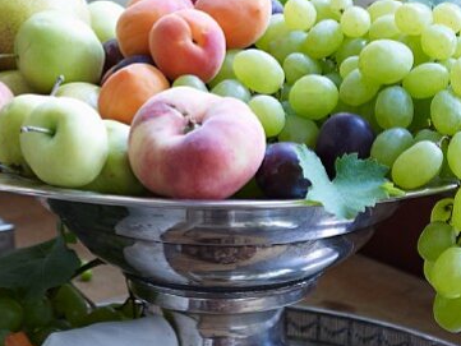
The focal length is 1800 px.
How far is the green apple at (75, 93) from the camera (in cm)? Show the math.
Edges: (52, 91), (97, 108)
True size ≈ 3.0 cm
Apparent size = √((97 − 52)² + (108 − 91)²) = 48 px
Distance = focal length × true size / apparent size = 1800 × 3.0 / 48 = 112.5 cm
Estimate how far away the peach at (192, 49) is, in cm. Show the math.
Edges: (148, 45), (226, 45)
True size ≈ 4.7 cm
Apparent size = 226 − 148 = 78 px
Distance = focal length × true size / apparent size = 1800 × 4.7 / 78 = 108.5 cm
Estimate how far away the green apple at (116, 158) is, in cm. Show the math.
Edges: (116, 122), (116, 195)
True size ≈ 4.2 cm
Apparent size = 195 − 122 = 73 px
Distance = focal length × true size / apparent size = 1800 × 4.2 / 73 = 103.6 cm
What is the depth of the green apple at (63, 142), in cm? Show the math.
Edges: (64, 96), (64, 189)
True size ≈ 5.2 cm
Apparent size = 189 − 96 = 93 px
Distance = focal length × true size / apparent size = 1800 × 5.2 / 93 = 100.6 cm
